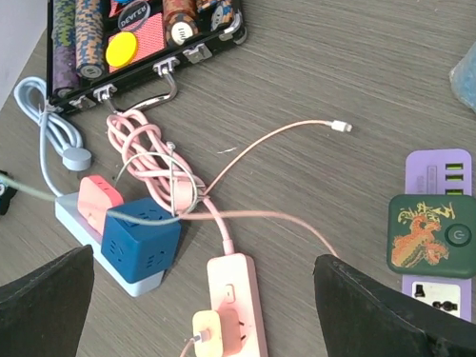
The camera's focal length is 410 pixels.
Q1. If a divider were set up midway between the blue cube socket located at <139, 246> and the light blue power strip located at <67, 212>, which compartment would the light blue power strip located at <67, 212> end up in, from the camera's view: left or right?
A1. left

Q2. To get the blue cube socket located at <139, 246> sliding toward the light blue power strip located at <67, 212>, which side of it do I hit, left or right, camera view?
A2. right

